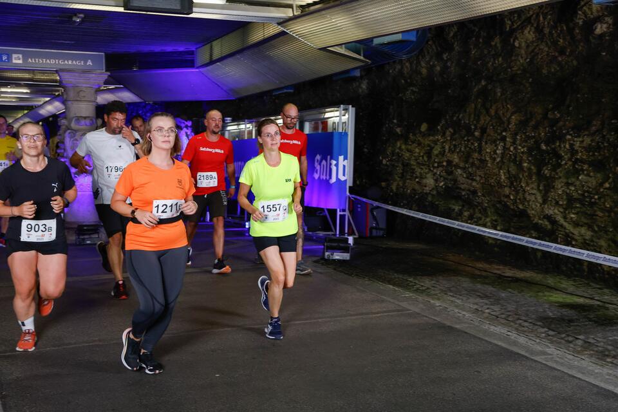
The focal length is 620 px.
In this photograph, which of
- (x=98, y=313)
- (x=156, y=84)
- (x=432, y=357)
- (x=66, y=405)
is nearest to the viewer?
(x=66, y=405)

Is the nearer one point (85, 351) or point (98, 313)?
point (85, 351)

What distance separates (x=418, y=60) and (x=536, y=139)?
11.3ft

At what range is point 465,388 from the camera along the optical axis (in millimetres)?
4059

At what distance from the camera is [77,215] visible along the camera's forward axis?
11.8 m

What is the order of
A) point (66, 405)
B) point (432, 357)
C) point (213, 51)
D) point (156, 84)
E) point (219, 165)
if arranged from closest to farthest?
point (66, 405) < point (432, 357) < point (219, 165) < point (213, 51) < point (156, 84)

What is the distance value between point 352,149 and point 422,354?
6.18 m

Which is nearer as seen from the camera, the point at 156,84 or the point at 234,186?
the point at 234,186

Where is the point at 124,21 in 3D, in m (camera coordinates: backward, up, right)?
(-11.94, 3.56, -3.56)

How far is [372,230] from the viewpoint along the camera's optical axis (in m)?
11.9

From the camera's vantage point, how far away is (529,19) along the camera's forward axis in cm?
870

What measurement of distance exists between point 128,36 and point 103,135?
7.87 meters

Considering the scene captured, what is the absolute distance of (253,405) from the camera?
3742 millimetres

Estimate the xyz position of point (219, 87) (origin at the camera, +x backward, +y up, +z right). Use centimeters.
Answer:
(-1720, 330, -250)

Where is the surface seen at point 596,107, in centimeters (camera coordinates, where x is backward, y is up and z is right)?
(-759, 120, 353)

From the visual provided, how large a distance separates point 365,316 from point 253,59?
377 inches

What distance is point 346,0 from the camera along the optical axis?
8422 mm

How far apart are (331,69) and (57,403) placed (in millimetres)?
9316

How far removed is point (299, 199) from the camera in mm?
5605

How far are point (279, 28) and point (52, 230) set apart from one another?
7.91 meters

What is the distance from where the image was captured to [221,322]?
571 centimetres

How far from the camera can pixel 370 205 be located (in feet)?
39.1

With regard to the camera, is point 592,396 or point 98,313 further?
point 98,313
